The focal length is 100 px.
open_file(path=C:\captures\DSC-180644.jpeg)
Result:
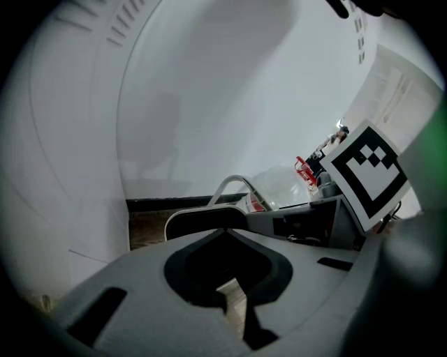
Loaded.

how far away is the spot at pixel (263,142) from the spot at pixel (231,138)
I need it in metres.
0.16 metres
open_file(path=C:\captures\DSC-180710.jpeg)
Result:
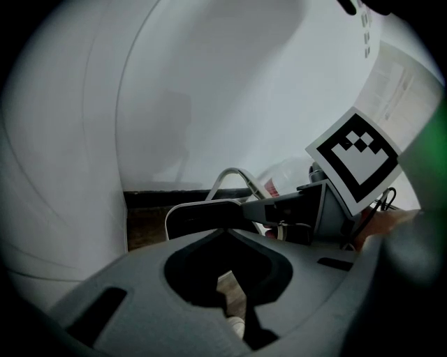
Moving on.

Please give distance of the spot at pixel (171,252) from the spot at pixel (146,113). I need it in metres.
0.23 metres
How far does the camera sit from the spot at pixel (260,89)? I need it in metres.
0.21 metres
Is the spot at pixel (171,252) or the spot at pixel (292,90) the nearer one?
The spot at pixel (171,252)
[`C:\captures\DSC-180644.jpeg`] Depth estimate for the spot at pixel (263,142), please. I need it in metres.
0.41 metres
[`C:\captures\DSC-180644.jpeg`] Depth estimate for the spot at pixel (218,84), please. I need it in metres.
0.19 metres
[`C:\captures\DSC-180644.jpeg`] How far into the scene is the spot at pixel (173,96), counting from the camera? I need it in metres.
0.18 metres
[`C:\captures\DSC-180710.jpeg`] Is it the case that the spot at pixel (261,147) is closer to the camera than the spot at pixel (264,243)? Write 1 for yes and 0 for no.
0
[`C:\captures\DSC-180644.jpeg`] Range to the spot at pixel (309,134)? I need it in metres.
0.53 metres
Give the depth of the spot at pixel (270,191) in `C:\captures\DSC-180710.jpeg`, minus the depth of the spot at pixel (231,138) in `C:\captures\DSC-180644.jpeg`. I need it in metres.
0.14 metres
